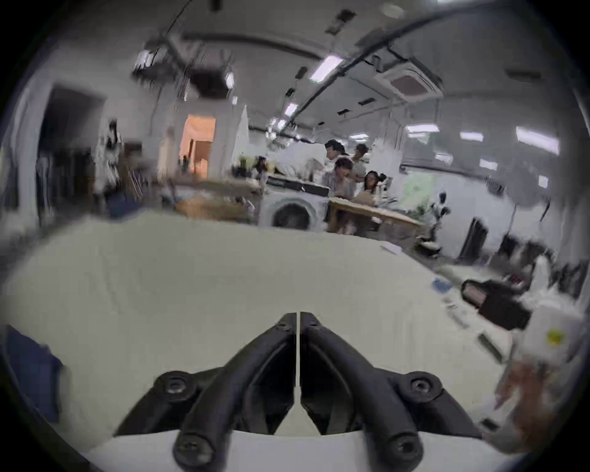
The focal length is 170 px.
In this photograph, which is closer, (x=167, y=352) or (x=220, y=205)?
(x=167, y=352)

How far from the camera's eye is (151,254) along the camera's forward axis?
1.455 ft

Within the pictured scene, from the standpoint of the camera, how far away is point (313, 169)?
192.9cm

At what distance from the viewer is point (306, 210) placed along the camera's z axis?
1.53 meters

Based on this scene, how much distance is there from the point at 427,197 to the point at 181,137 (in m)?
7.93

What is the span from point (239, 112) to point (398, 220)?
5.92m

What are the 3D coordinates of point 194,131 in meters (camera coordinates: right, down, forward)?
(-3.559, -3.689, 4.783)

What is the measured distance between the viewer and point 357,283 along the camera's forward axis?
59.1 centimetres

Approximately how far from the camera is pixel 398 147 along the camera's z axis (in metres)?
5.66

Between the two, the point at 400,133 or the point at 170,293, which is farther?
the point at 400,133

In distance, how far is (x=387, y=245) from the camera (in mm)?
1135

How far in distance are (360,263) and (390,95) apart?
7565mm

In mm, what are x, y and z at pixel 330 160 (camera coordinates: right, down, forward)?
(432, -944, 2005)

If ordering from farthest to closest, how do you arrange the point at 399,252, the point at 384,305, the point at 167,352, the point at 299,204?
the point at 299,204
the point at 399,252
the point at 384,305
the point at 167,352

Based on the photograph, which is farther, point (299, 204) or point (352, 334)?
point (299, 204)

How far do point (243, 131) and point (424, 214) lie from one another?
6992 millimetres

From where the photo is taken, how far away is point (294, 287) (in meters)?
0.50

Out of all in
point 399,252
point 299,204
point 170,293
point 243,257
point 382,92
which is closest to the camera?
point 170,293

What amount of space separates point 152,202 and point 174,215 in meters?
2.98

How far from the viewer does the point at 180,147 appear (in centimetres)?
466.9

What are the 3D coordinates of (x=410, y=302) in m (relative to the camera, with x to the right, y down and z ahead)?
(0.420, 0.239, 0.521)

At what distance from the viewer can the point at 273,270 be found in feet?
1.86

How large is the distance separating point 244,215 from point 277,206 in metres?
0.40
